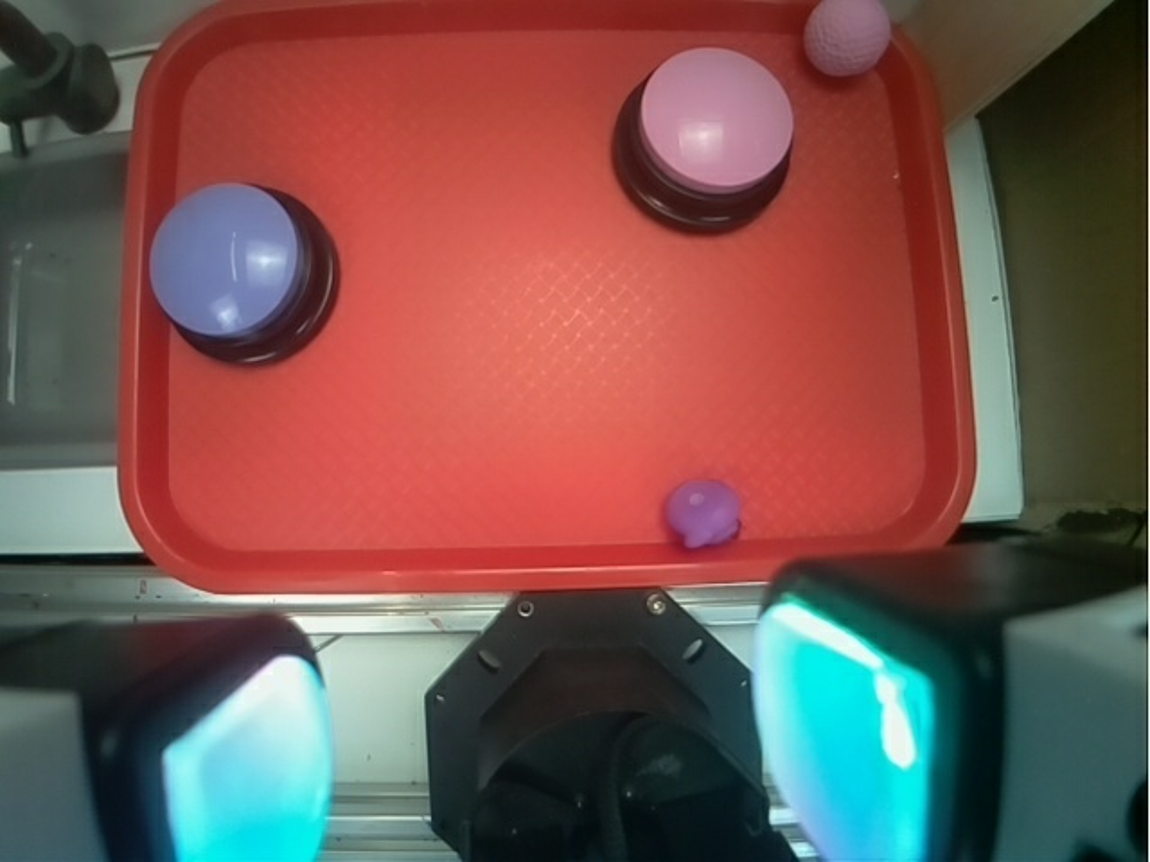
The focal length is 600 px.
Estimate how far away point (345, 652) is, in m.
0.287
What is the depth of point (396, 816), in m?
0.282
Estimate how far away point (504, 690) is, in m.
0.269
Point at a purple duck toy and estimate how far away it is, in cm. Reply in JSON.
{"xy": [705, 507], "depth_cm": 27.1}
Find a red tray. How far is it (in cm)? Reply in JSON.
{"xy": [536, 358], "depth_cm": 29.3}
